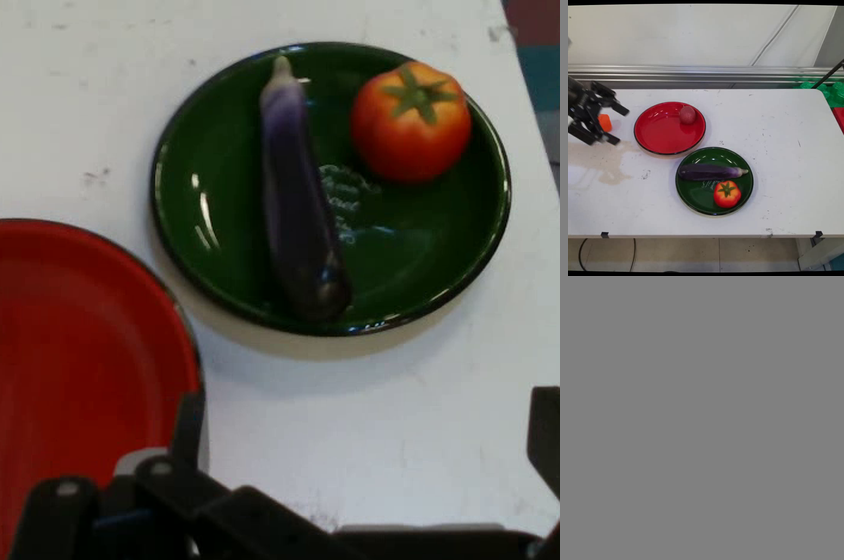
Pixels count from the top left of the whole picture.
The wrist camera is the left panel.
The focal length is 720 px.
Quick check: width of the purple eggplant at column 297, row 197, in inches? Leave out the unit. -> 1.4
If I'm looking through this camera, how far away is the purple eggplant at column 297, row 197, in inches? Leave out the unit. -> 16.9
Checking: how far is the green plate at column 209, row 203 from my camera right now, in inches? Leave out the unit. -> 19.2
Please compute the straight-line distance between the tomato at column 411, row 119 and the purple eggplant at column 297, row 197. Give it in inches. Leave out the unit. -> 3.3
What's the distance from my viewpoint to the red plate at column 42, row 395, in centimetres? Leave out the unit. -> 42.8
